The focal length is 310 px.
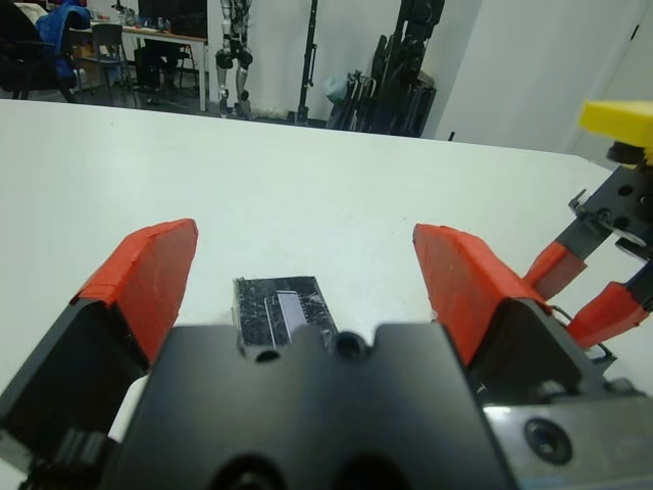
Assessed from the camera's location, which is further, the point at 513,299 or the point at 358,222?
the point at 358,222

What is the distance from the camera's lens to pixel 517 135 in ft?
6.788

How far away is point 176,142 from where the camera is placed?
17.85 inches

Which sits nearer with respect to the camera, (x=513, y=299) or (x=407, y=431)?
(x=407, y=431)

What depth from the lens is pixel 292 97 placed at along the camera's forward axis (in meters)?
2.695

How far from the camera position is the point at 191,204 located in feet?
1.031

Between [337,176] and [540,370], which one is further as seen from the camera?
[337,176]

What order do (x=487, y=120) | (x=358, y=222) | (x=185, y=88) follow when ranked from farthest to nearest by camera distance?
(x=185, y=88) > (x=487, y=120) > (x=358, y=222)

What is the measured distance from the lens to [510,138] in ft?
6.825

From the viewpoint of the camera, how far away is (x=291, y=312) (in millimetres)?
187

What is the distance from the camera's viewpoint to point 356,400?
0.046m

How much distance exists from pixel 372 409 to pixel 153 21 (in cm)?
344.6

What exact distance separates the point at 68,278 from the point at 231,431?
0.751 ft

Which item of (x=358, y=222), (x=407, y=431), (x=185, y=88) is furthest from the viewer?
(x=185, y=88)

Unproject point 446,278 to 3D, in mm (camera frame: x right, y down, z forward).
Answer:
(46, 7, 102)

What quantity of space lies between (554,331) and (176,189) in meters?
0.347

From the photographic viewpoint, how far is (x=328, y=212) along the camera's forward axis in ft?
1.151

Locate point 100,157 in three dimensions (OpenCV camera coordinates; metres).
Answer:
(-0.250, -0.121, 0.370)

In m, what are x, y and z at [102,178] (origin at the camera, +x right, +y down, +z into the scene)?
(-0.221, -0.086, 0.330)

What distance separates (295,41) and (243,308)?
9.470 ft

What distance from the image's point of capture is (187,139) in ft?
1.540

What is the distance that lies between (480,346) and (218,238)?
23.3 centimetres

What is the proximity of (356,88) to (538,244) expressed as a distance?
85.02 inches
